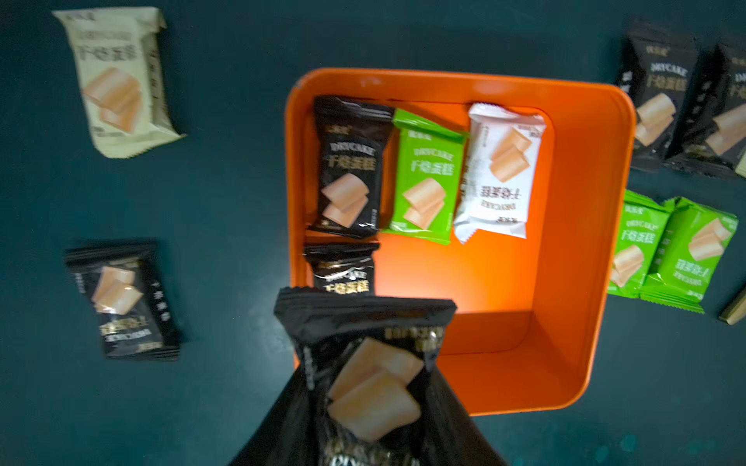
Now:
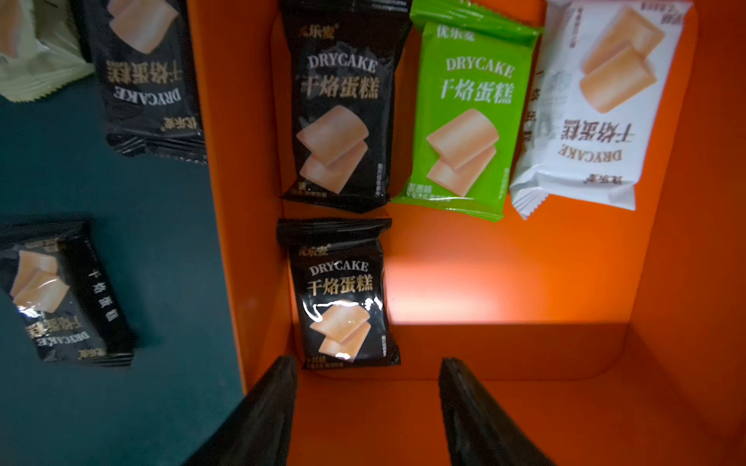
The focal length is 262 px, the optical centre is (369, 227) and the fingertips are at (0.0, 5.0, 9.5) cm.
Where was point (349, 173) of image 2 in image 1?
[355, 215]
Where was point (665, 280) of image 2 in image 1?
[546, 281]
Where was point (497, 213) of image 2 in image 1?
[447, 239]
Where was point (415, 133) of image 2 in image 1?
[396, 191]
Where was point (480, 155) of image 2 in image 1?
[434, 205]
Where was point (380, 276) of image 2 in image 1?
[372, 281]
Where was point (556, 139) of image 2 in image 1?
[478, 197]
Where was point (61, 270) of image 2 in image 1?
[137, 281]
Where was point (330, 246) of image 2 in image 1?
[340, 261]
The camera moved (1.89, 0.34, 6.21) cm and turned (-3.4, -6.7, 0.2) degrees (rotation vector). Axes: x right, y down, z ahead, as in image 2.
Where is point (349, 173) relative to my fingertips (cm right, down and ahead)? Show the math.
In image 1: (355, 215)
Lens distortion: small
With the camera's turn undone = (355, 215) rotated by (3.4, 6.7, -0.2) degrees = (386, 199)
Disparity in x = 386 − 349 = 37 px
Pixels from centre = 386 − 369 = 17 px
Depth = (focal length × move right − pixels from centre × move ahead) ÷ disparity = (262 × 1.89 − 17 × 6.21) ÷ 37 = (495.18 − 105.57) ÷ 37 = 389.61 ÷ 37 = 10.5 cm
Right of the camera ≈ -0.8 cm
Down from the camera ≈ -2.0 cm
Offset = (right, down, depth) − fingertips = (-0.8, -2.0, 10.5) − (0.0, 5.0, 9.5) = (-0.8, -7.0, 1.0) cm
Between the fingers? no
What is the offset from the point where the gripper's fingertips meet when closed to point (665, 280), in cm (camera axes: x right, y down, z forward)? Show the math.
In image 1: (546, 281)
Lens distortion: small
With the camera's turn undone = (546, 281) rotated by (3.4, 6.7, -0.2) degrees = (593, 268)
Disparity in x = 593 − 665 = -72 px
Pixels from centre = 593 − 369 = 224 px
Depth = (focal length × move right − pixels from centre × move ahead) ÷ disparity = (262 × 1.89 − 224 × 6.21) ÷ (-72) = (495.18 − 1391.04) ÷ (-72) = -895.86 ÷ (-72) = 12.4 cm
Right of the camera = (x − centre x) × depth ÷ focal length = (665 − 369) × 12.4 ÷ 262 = 14.0 cm
Down from the camera = (y − centre y) × depth ÷ focal length = (280 − 227) × 12.4 ÷ 262 = 2.5 cm
Offset = (right, down, depth) − fingertips = (14.0, 2.5, 12.4) − (0.0, 5.0, 9.5) = (14.0, -2.5, 2.9) cm
Between the fingers? no
